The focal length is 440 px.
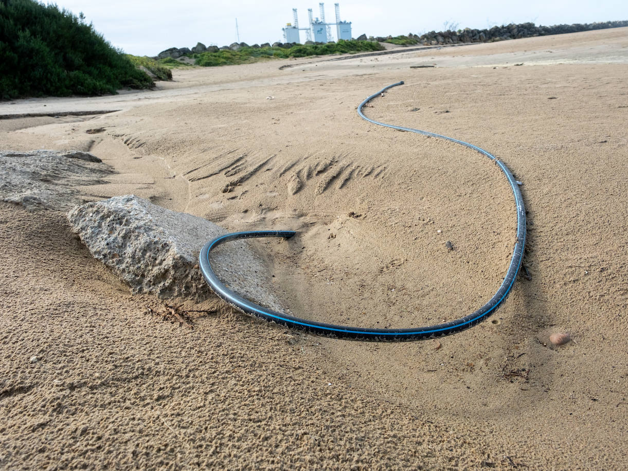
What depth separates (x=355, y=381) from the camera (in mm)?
1783

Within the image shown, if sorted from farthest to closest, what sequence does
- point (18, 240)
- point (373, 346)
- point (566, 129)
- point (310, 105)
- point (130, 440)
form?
1. point (310, 105)
2. point (566, 129)
3. point (18, 240)
4. point (373, 346)
5. point (130, 440)

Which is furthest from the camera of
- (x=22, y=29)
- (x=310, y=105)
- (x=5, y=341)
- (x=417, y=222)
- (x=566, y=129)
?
(x=22, y=29)

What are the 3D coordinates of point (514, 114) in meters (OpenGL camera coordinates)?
(2.12, 1.28, -4.55)

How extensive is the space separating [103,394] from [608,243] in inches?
103

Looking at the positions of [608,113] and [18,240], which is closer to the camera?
[18,240]

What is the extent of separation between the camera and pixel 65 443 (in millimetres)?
1254

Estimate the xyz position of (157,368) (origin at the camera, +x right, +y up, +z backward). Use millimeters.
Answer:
(-563, -479, -1585)

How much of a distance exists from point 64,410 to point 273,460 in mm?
662

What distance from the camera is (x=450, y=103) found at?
5370 mm

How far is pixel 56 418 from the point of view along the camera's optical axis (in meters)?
1.33

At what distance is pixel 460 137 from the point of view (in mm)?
3995

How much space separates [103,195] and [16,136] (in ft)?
10.2

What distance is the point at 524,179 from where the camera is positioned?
10.1 ft

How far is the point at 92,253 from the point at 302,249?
1300 mm

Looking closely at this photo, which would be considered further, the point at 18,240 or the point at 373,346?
the point at 18,240

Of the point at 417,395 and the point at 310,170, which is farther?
the point at 310,170

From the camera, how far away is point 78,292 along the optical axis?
2053 millimetres

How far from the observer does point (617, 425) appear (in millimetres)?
1618

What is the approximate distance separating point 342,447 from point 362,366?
1.90ft

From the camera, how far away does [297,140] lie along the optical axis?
4517mm

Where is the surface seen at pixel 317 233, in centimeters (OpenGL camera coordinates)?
(3, 1, -320)

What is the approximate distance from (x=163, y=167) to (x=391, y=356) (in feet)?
11.5
